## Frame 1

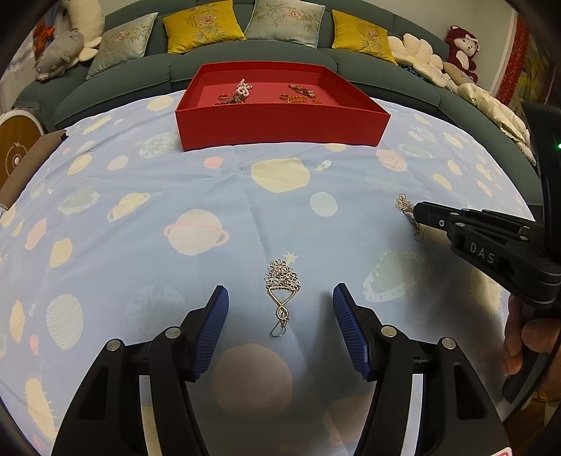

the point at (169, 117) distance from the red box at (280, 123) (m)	0.177
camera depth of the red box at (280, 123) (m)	0.201
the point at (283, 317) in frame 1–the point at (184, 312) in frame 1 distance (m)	0.061
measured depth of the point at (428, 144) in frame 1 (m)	0.289
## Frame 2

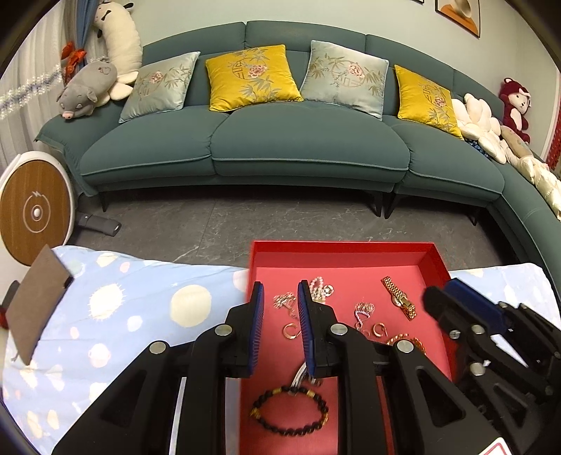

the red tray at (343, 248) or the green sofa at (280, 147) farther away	green sofa
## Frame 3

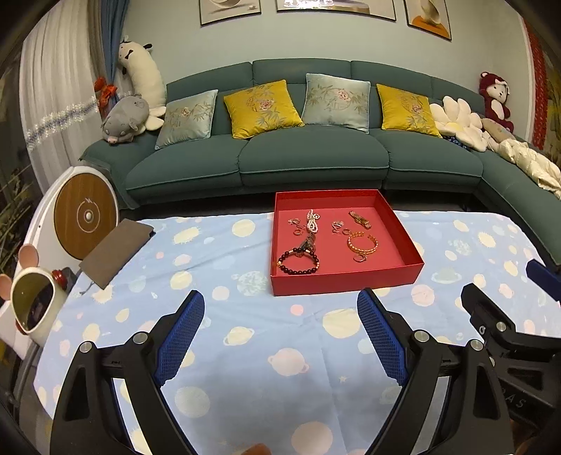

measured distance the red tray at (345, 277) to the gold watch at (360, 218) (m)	0.198
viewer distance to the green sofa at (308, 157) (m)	0.906
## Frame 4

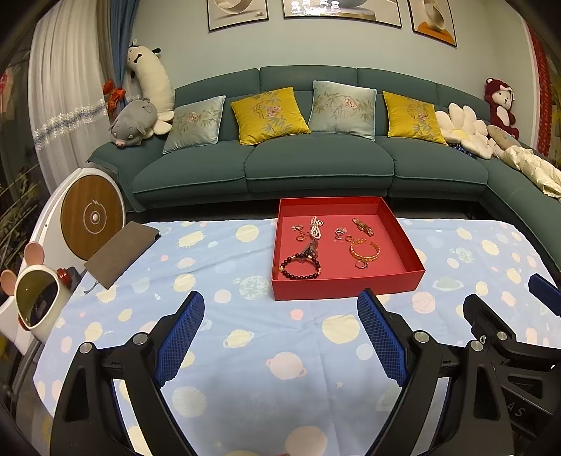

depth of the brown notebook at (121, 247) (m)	0.444
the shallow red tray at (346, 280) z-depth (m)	0.293
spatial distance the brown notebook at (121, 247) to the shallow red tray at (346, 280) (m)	0.523
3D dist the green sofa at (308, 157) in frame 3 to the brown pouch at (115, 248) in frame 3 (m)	0.809
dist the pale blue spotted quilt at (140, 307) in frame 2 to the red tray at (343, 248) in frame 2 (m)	0.257
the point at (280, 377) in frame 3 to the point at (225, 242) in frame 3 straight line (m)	0.284
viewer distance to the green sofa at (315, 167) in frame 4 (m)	0.917
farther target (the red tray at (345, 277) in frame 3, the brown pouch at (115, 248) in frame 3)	brown pouch
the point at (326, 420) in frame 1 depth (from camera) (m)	0.090
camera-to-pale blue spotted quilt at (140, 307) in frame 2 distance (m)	0.215
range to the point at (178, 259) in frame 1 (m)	0.138
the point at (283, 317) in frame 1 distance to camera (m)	0.125
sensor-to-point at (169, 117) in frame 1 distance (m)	0.251
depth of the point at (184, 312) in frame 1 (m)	0.119
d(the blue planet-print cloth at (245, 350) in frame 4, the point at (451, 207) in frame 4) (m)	1.564
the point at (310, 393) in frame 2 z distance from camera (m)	0.155
